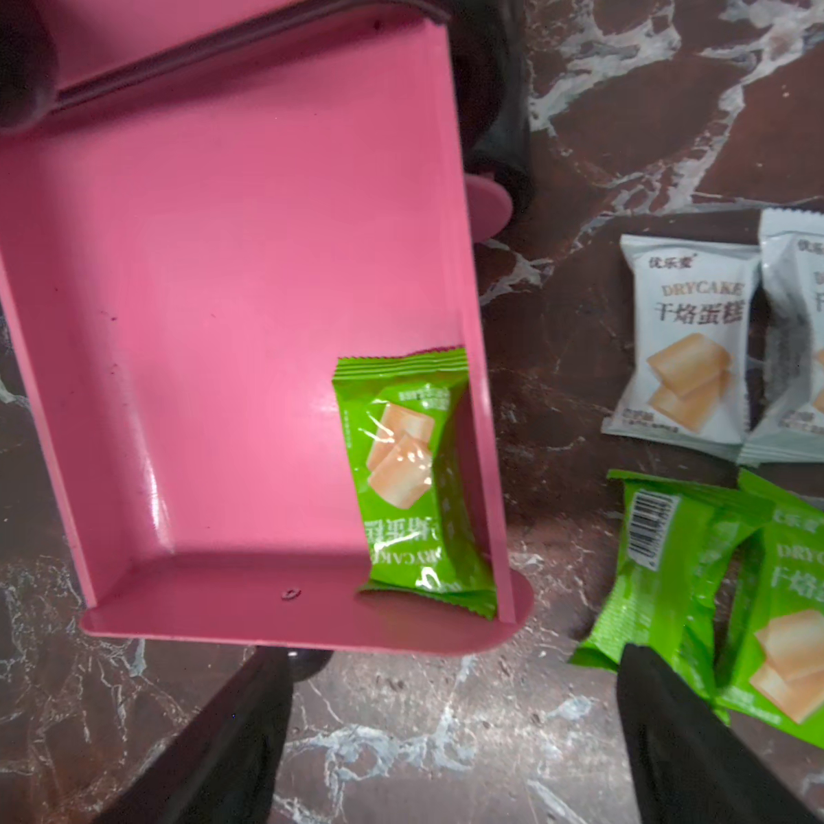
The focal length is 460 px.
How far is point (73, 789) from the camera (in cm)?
24.3
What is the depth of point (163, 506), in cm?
20.3
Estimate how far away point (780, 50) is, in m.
0.19
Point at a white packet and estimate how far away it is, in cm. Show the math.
Location: (693, 281)
Edge pixels: (672, 444), (693, 242)
Size in pixels = √((693 − 672)² + (444 − 242)²) = 203 px
True size ≈ 7.1 cm
Distance from the camera = focal length × true size / size in pixels = 460 × 7.1 / 203 = 16.1 cm
